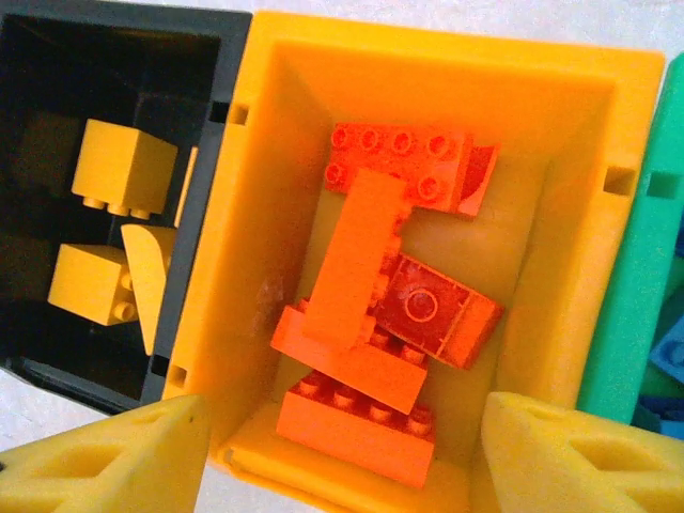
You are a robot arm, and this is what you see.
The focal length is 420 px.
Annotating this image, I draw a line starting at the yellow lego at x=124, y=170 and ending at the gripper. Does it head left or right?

right

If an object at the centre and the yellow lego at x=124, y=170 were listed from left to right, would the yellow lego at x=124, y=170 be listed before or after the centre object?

before

